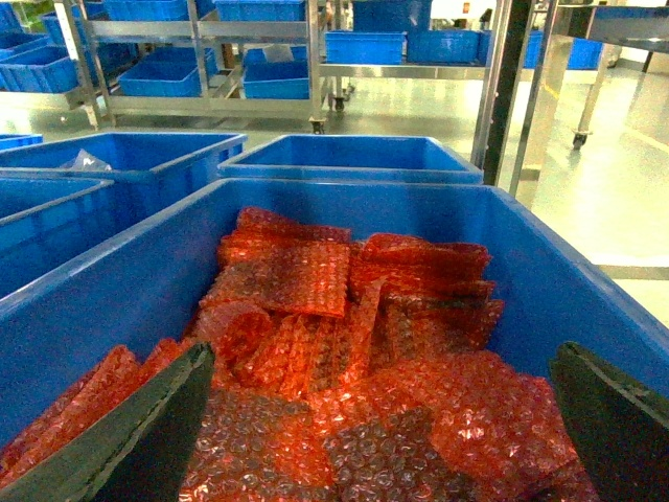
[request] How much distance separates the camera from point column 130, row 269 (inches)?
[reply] 12.7 in
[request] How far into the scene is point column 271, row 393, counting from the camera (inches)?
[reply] 11.0 in
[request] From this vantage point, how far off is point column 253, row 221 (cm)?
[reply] 50.5 cm
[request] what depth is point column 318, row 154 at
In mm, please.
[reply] 977 mm
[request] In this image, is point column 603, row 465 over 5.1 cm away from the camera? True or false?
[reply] True
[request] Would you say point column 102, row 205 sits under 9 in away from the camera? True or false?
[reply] False
